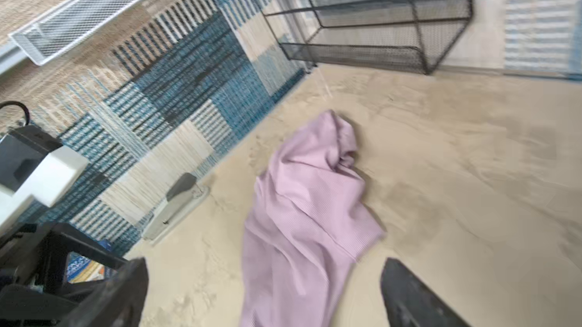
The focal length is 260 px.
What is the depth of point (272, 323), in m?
0.311
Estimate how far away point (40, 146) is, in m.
0.172
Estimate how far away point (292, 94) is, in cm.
66.6
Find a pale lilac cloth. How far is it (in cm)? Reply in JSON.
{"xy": [311, 228], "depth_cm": 34.4}
